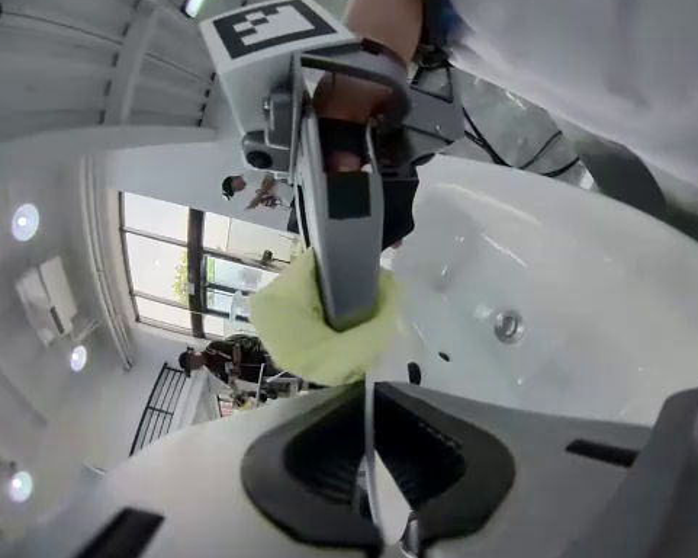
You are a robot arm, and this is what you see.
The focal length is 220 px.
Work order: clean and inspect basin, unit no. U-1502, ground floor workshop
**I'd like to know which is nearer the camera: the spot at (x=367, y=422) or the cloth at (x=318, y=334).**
the spot at (x=367, y=422)

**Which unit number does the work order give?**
The work order gives unit number U-1502.

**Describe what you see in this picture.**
A wide-angle view shows grippers near a white basin with a drain, one of them holding a cloth, in a bright room with large windows and people in the background.

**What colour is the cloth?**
The cloth is pale yellow-green.

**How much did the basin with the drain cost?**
The photo doesn't show what the basin cost, so I can't tell.

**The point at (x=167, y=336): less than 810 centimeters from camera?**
yes

